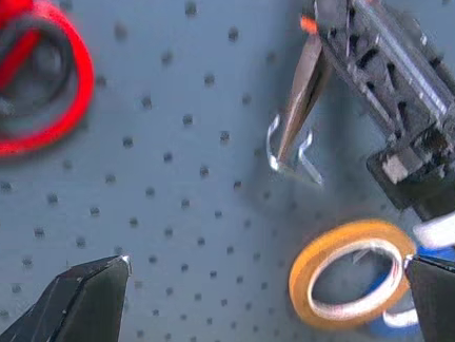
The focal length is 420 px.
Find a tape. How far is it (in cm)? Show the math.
Pixel: (378, 236)
Opposite edges: (292, 304), (413, 244)
Size in pixels = √((413 − 292)² + (304 − 244)²) = 135 px
True size ≈ 10.5 cm
Depth = focal length × true size / size in pixels = 420 × 10.5 / 135 = 32.7 cm
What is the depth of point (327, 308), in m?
0.35
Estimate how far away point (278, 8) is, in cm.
19.9
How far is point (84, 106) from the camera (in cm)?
19.7
